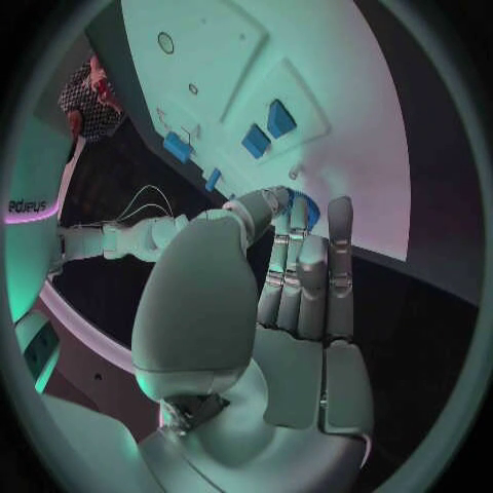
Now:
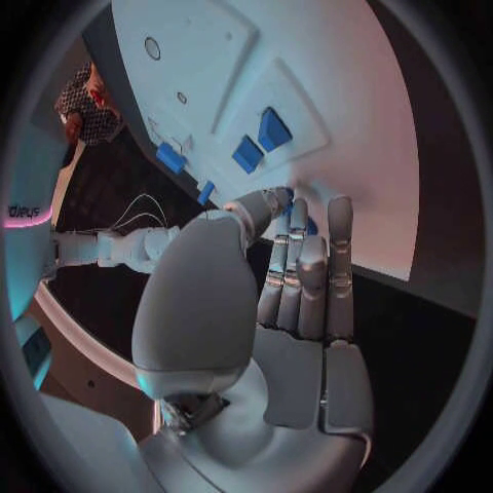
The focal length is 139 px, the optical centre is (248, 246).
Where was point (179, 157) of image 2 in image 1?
[186, 146]
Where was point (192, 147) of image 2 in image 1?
[200, 136]
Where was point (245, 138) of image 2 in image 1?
[254, 126]
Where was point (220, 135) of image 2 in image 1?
[229, 123]
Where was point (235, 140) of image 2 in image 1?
[244, 128]
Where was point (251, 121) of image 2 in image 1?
[259, 111]
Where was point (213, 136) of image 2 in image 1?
[221, 124]
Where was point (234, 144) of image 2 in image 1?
[243, 132]
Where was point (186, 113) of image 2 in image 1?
[196, 103]
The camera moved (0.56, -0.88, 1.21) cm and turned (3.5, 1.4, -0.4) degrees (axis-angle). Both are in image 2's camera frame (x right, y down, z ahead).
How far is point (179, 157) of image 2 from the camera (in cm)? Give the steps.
Same point in image 1: (186, 146)
Lens distortion: too large to triangulate
Depth ~ 23.4 cm
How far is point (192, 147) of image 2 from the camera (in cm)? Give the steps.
Same point in image 1: (200, 136)
Lens distortion: too large to triangulate
Depth ~ 18.7 cm
